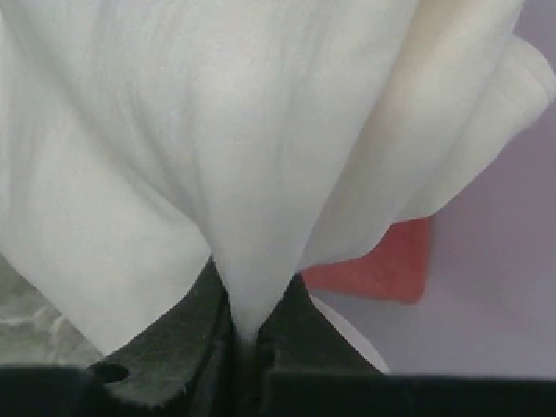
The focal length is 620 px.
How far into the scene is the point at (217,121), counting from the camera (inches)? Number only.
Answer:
4.3
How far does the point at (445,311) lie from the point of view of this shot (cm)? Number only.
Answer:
42.1
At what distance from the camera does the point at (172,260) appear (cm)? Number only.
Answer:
17.3
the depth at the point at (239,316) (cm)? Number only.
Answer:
9.9
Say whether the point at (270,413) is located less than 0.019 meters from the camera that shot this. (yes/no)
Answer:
no
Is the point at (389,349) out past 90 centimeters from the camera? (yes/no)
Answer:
no
